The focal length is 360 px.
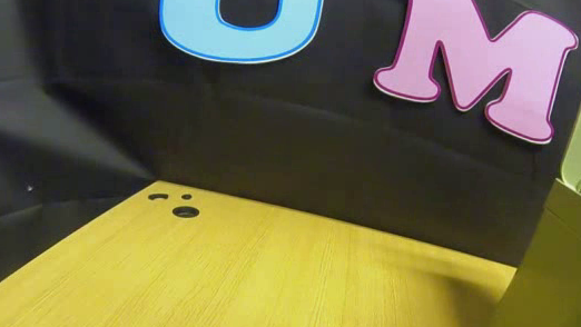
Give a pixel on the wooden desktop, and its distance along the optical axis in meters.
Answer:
(238, 319), 0.409 meters

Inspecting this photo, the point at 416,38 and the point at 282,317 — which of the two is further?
the point at 416,38

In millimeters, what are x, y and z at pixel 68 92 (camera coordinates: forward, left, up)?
(680, 473, 215)

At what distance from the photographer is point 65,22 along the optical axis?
0.621 meters

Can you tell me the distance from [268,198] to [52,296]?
1.600 feet

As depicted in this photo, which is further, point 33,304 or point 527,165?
point 527,165

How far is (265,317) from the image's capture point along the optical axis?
0.425 metres

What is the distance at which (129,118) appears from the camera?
713 millimetres

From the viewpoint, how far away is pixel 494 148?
0.596 meters

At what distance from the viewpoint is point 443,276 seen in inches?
25.23

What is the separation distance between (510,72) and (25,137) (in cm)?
98.1

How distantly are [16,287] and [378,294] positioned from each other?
1.860 feet

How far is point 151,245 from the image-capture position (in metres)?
0.555

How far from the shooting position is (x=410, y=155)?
0.659m

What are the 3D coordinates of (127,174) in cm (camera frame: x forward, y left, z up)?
(76.5, 37.1, -1.2)

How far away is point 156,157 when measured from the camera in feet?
2.468

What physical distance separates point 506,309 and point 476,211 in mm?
280

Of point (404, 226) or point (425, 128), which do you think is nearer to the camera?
point (425, 128)
